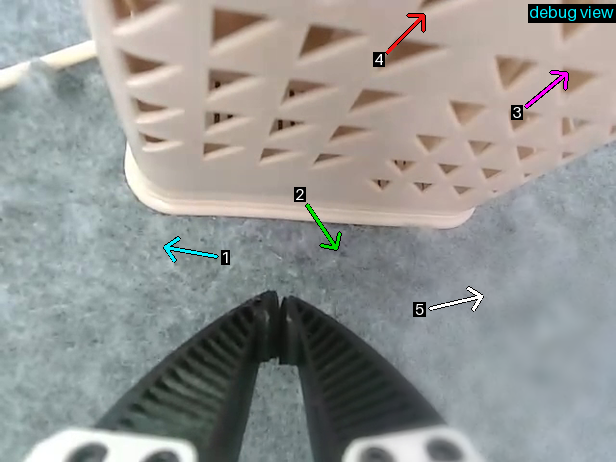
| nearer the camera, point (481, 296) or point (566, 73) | point (566, 73) |
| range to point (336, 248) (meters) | 0.17 |
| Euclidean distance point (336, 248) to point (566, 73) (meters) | 0.10 |
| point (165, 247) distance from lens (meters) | 0.15 |
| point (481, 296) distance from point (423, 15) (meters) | 0.13 |
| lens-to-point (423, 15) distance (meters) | 0.07 |
